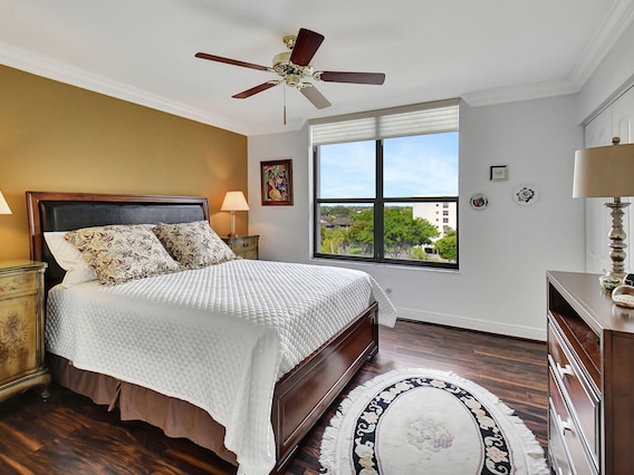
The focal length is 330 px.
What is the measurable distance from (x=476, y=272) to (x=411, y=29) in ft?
7.90

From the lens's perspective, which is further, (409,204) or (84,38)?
(409,204)

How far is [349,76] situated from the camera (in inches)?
87.5

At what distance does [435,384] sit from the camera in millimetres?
2394

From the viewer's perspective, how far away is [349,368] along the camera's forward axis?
2.39m

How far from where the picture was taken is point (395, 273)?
3909mm

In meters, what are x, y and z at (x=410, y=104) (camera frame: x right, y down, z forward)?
(1.03, -1.47, 3.63)

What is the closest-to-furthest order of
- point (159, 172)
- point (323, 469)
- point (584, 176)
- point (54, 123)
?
point (584, 176), point (323, 469), point (54, 123), point (159, 172)

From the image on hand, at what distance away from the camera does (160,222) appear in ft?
11.3

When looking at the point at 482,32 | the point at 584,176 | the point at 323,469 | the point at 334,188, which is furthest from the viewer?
the point at 334,188

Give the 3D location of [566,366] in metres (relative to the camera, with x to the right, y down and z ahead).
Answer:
(0.99, 0.51, 1.28)

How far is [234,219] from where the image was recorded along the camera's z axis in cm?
463

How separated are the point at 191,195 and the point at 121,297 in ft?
7.09

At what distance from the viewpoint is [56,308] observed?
2397 millimetres

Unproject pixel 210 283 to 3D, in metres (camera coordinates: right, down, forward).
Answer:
(-0.74, 0.32, 2.35)

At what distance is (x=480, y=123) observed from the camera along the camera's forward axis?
3351 mm

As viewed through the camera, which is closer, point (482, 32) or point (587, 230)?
point (482, 32)

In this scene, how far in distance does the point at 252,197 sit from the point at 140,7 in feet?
9.72

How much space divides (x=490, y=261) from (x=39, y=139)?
4206 millimetres

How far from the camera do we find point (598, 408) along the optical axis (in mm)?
914

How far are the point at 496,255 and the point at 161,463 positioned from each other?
3.25 meters

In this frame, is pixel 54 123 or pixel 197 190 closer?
pixel 54 123

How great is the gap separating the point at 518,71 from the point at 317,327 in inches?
109
